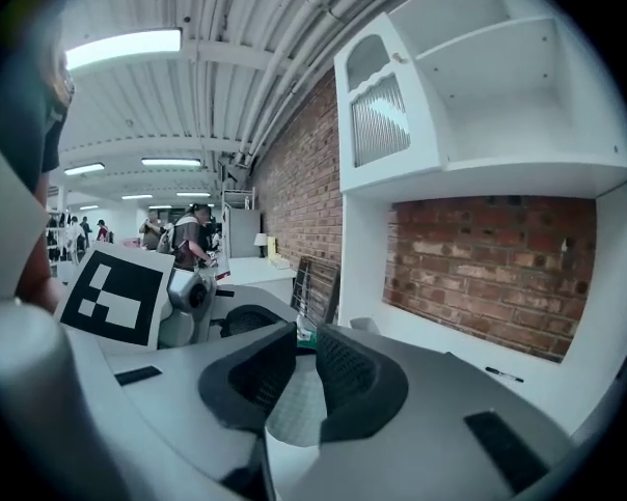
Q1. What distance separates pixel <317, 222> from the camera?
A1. The camera is 117.7 centimetres from pixel <317, 222>.

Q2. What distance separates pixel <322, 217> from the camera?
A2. The camera is 111.6 centimetres from pixel <322, 217>.

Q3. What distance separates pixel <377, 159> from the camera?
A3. The camera is 35.2 centimetres from pixel <377, 159>.

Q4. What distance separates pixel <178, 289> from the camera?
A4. The camera is 8.1 centimetres from pixel <178, 289>.

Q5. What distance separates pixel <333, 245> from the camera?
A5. The camera is 102.4 centimetres from pixel <333, 245>.

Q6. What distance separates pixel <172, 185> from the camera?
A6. The camera is 304.4 centimetres from pixel <172, 185>.

